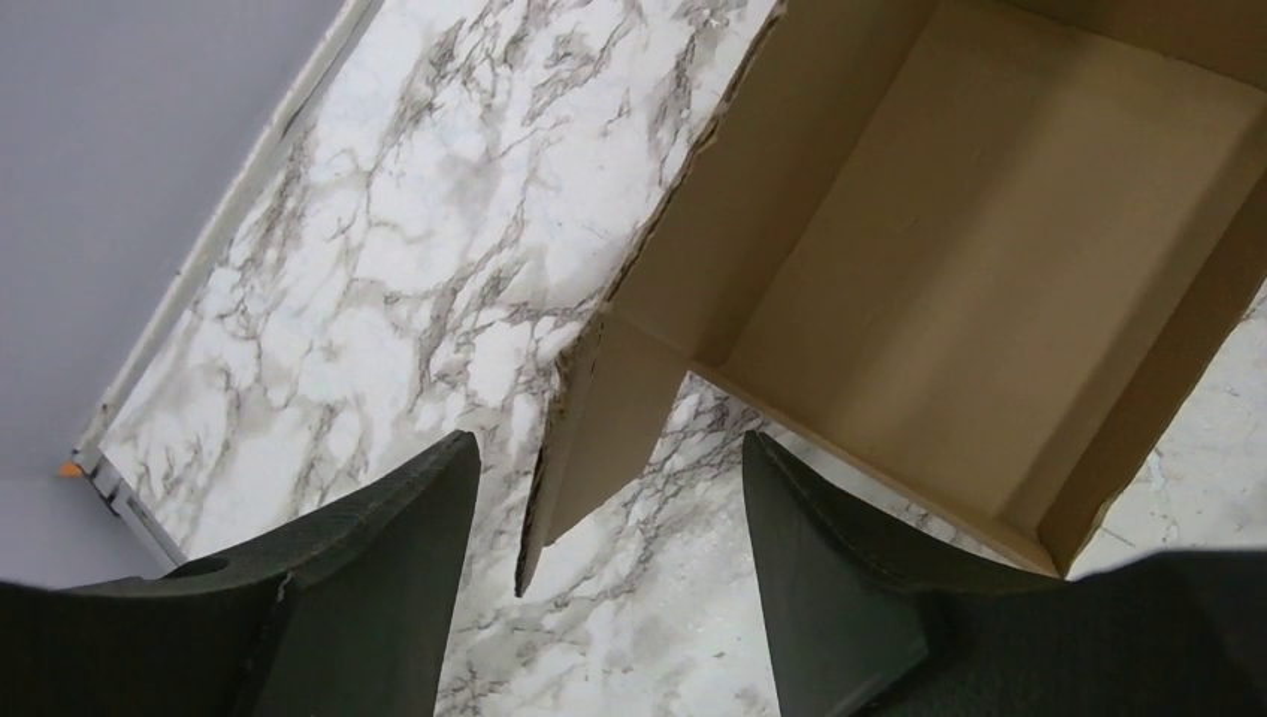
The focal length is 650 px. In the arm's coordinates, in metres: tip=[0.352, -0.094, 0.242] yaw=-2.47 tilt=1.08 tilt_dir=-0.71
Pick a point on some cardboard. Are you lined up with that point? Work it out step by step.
Cardboard: pixel (948, 262)
Spot straight below the gripper: (756, 468)
Error right in the picture ≈ 0.105 m
Error up in the picture ≈ 0.105 m
Picture right, in the arm's axes = (cos(yaw), sin(yaw)) = (cos(-2.47), sin(-2.47)) = (-0.783, -0.622)
Picture up, in the arm's axes = (-sin(yaw), cos(yaw)) = (0.622, -0.783)
Move = error right * picture right + error up * picture up = 0.105 * (-0.783, -0.622) + 0.105 * (0.622, -0.783) = (-0.017, -0.148) m
New position = tip + move = (0.352, -0.094) + (-0.017, -0.148) = (0.335, -0.242) m
Length of the move = sqrt((-0.017)^2 + (-0.148)^2) = 0.149 m
Lined up (within 0.02 m)? 0.149 >= 0.02, so no
